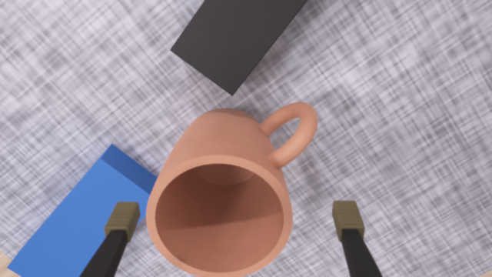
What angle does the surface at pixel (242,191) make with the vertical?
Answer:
7 degrees.
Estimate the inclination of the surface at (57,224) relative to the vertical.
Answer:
90 degrees.
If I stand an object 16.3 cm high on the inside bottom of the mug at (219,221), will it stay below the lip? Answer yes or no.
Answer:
No.
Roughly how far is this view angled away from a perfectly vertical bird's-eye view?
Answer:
23 degrees.
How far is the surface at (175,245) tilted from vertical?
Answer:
0 degrees.
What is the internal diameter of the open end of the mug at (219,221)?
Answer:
6.9 cm.
